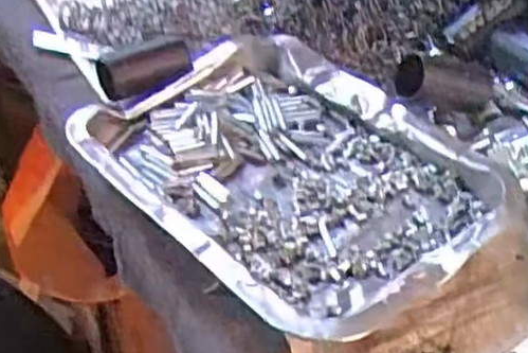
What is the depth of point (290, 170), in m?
0.457
